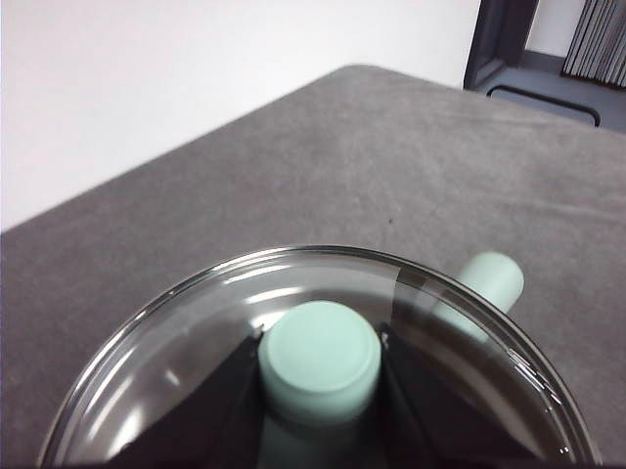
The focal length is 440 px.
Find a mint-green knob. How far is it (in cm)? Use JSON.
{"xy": [320, 352], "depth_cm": 10.6}
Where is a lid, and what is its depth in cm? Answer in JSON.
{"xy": [170, 346], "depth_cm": 16.6}
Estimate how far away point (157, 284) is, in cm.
38.5
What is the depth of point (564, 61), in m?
2.877
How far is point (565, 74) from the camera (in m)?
2.899
